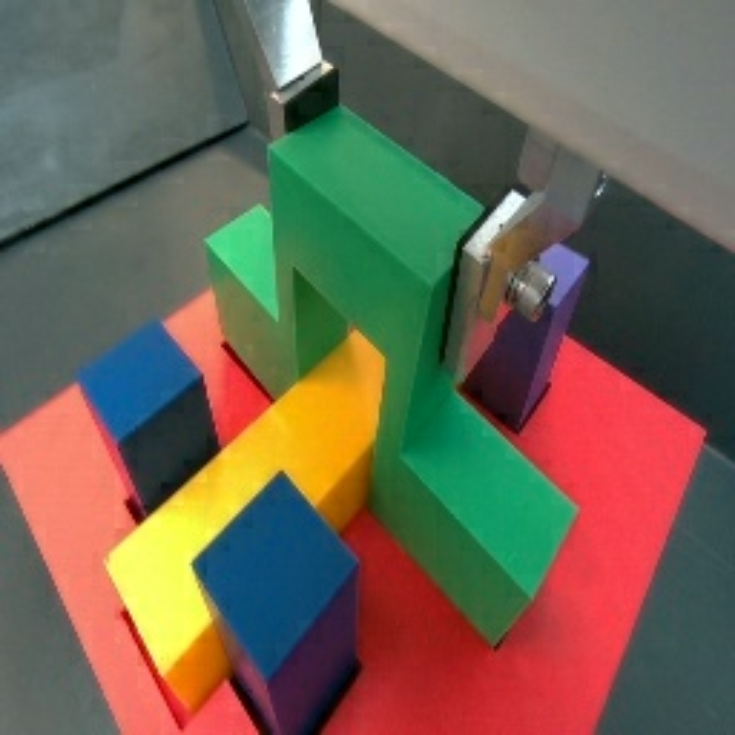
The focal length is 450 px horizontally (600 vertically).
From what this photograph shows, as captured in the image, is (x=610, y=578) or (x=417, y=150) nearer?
(x=610, y=578)

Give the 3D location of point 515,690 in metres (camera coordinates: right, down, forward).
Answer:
(0.051, 0.080, 0.146)

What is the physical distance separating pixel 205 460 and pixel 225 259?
6.0 cm

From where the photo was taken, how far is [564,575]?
16.7cm

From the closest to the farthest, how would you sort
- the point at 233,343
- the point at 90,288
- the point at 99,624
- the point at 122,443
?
the point at 122,443 < the point at 99,624 < the point at 233,343 < the point at 90,288

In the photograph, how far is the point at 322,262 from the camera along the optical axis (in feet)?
0.420

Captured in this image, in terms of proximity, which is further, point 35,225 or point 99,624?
point 35,225

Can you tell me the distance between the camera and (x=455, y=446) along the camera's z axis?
142 mm

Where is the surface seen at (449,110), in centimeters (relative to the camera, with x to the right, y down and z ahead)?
(6.6, -14.2, 32.9)

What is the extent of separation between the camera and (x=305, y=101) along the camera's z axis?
12.8 cm

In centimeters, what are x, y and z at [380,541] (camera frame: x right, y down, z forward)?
(0.8, 5.1, 17.4)

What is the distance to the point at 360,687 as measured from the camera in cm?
14.6

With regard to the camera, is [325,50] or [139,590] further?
[325,50]

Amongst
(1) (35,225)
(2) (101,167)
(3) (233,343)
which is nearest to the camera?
(3) (233,343)

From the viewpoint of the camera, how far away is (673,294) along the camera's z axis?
26.1 cm

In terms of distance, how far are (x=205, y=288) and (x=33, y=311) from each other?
0.122 m

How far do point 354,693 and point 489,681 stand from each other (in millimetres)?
45

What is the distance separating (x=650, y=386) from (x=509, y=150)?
5.82 inches

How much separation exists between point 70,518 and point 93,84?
35.1 cm

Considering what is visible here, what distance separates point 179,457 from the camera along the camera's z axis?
15.3 cm

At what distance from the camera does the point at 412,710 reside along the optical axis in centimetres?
14.3

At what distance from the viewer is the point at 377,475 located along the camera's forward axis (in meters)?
0.163

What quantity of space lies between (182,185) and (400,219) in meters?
0.365
